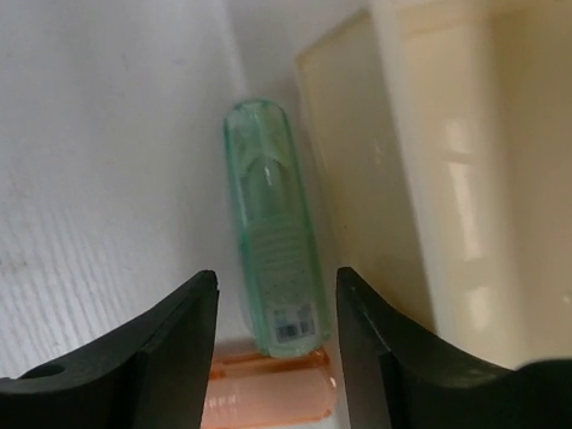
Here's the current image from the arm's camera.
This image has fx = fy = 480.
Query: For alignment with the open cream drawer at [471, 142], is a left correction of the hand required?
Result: No.
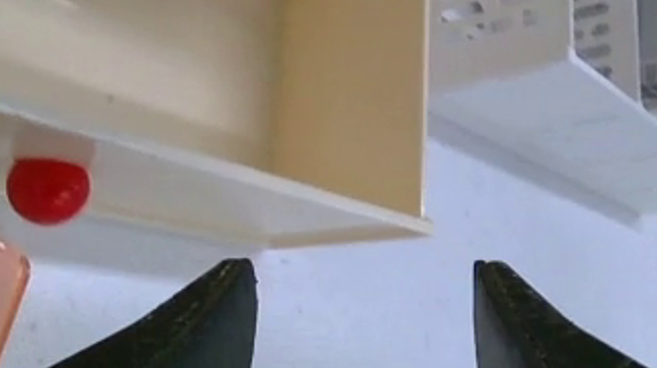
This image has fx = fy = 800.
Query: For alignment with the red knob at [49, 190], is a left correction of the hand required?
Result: Yes.
